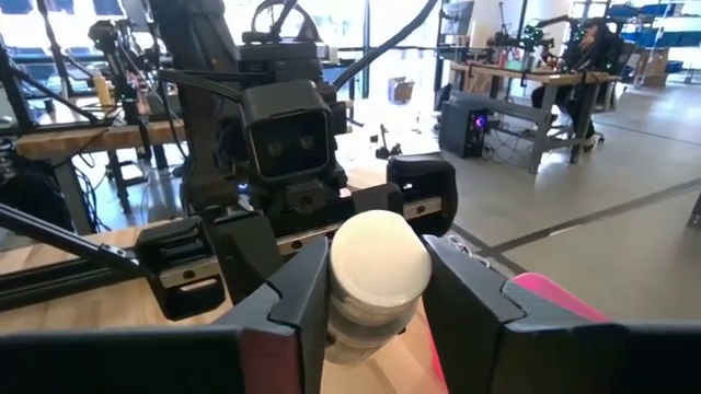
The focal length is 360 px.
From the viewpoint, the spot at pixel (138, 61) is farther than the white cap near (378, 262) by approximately 1.35 m.
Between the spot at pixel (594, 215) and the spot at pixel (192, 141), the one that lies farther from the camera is the spot at pixel (594, 215).
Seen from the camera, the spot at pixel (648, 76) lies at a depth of 4.93 m.
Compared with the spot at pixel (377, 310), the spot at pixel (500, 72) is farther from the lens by 3.21 m.
